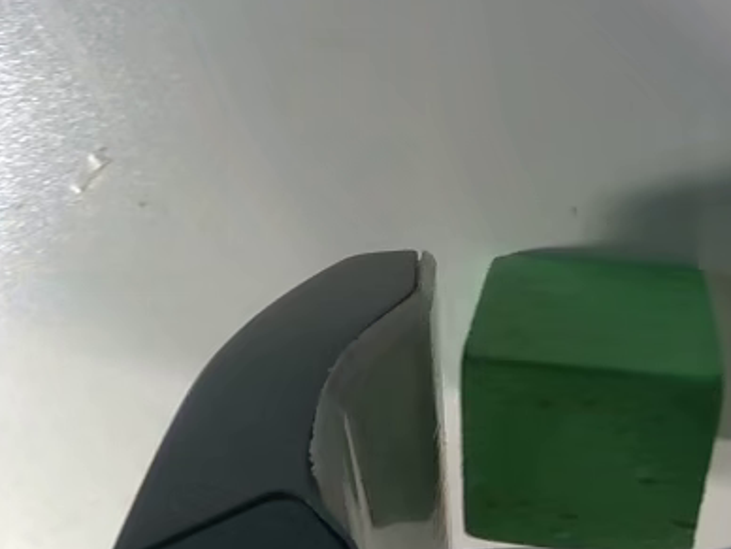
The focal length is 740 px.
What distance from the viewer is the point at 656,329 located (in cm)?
11.2

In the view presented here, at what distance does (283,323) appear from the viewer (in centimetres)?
9.7

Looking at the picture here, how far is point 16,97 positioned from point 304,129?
0.211ft

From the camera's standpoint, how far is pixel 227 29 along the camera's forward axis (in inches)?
5.59

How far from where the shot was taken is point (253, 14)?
13.9cm

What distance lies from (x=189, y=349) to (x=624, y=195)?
107 millimetres

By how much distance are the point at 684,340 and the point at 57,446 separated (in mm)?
176

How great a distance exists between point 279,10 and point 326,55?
11 mm

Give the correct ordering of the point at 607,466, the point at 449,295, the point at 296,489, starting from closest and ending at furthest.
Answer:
the point at 296,489 < the point at 607,466 < the point at 449,295

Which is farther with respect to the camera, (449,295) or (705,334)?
(449,295)

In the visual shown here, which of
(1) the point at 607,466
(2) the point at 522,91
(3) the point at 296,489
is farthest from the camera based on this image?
(2) the point at 522,91

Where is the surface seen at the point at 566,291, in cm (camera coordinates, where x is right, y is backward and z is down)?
(3.5, -12.5, 0.3)

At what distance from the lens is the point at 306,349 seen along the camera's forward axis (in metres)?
0.092

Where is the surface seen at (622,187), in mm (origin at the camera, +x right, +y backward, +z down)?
(47, -132, -16)

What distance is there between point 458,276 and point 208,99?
0.198 feet

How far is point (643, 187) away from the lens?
0.131m

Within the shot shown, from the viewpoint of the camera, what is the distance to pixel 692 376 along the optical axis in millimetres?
99

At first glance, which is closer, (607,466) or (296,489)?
(296,489)

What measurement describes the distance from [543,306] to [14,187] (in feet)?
0.406

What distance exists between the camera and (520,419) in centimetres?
10.8

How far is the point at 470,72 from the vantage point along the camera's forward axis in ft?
0.431

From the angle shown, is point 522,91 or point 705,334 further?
point 522,91

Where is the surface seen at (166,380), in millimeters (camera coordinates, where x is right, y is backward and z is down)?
(-50, -188, 27)
